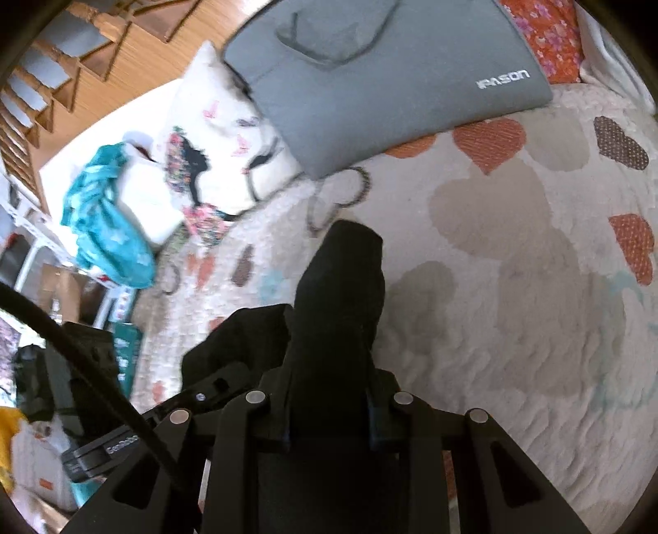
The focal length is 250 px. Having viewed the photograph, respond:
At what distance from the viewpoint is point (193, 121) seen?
13.69 inches

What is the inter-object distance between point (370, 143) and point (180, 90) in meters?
0.409

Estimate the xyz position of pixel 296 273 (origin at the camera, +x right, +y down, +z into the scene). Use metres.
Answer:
(-0.035, -0.011, 0.306)

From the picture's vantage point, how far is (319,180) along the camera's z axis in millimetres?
361

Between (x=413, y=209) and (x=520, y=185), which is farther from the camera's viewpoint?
(x=413, y=209)

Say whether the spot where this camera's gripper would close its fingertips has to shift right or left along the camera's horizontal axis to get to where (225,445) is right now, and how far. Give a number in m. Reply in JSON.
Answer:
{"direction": "left", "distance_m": 0.028}

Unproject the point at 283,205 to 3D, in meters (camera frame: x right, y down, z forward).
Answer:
(-0.069, -0.127, 0.400)

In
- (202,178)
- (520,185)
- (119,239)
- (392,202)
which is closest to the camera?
(520,185)

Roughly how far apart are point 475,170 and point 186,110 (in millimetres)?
486

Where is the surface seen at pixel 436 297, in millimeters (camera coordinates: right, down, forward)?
(84, 11, 177)

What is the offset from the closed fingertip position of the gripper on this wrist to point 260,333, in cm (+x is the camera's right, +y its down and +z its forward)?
(-4.4, -0.3, 3.1)

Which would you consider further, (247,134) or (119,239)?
(119,239)

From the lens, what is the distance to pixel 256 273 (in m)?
0.375

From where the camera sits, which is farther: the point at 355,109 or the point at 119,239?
the point at 119,239

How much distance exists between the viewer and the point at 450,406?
0.137 m

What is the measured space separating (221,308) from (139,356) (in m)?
0.369

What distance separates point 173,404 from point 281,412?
9.0 cm

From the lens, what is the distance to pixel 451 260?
0.592 feet

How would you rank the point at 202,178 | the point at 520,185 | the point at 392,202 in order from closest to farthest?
the point at 520,185 → the point at 392,202 → the point at 202,178

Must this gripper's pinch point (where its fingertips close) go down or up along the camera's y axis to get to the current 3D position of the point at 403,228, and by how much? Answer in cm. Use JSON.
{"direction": "up", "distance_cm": 8.7}

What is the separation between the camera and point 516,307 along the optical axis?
0.136 meters

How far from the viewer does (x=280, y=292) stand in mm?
314

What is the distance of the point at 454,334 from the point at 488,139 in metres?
0.207

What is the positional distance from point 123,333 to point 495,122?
0.906 meters

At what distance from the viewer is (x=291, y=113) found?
296mm

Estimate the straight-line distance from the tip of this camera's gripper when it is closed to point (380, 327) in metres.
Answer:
0.079

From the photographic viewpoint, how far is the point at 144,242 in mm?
608
